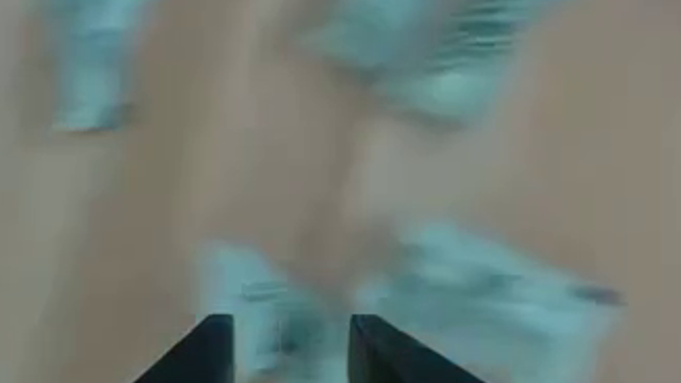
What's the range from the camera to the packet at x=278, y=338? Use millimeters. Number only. 166
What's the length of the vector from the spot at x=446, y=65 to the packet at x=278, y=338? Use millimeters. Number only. 82
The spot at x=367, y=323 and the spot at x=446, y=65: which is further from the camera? spot at x=446, y=65
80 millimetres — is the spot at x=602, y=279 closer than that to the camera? no
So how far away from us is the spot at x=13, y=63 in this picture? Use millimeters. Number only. 193
